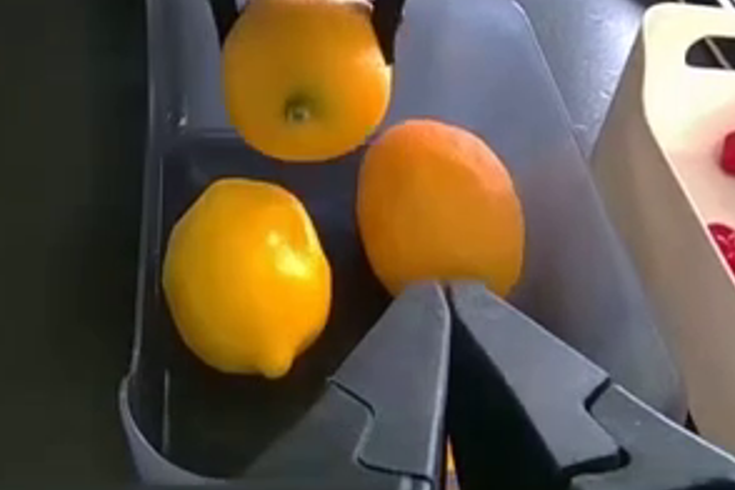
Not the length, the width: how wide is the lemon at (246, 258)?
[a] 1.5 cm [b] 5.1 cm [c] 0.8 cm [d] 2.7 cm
[b] 5.1 cm
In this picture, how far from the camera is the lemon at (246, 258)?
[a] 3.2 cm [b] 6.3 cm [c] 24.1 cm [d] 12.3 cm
[c] 24.1 cm
